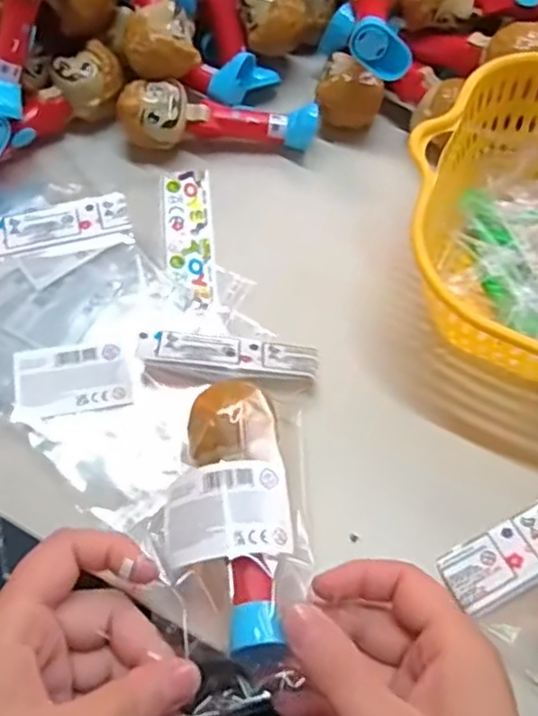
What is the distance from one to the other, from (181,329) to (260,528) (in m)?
0.137

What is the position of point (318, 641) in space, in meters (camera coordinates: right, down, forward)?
(0.019, 0.109, 0.271)

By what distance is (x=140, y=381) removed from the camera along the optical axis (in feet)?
1.206

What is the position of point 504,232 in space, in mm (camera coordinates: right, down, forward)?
(139, -74, 399)

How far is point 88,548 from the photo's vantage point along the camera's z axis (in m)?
0.285

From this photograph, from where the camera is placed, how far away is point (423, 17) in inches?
16.66

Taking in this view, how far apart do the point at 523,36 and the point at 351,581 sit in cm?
32.1

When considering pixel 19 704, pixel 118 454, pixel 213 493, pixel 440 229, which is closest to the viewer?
pixel 19 704

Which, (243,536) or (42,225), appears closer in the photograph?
(243,536)

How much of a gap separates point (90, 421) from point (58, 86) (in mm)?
222

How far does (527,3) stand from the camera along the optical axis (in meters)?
0.431

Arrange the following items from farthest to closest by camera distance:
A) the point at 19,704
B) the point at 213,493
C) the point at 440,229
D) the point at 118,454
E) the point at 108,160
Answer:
1. the point at 108,160
2. the point at 440,229
3. the point at 118,454
4. the point at 213,493
5. the point at 19,704

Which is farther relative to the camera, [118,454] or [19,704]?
[118,454]

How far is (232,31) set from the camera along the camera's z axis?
0.444m

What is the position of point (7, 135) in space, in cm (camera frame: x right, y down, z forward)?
(-16.1, -13.7, 40.9)

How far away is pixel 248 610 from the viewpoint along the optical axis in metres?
0.282

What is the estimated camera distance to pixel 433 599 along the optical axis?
0.286m

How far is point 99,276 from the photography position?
40.0cm

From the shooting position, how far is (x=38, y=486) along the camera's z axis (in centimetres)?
34.6

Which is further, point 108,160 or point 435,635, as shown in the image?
point 108,160

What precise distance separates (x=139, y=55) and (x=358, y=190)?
0.535 ft

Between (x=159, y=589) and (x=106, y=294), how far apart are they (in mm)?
176

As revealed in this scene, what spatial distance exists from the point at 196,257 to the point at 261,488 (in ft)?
0.540
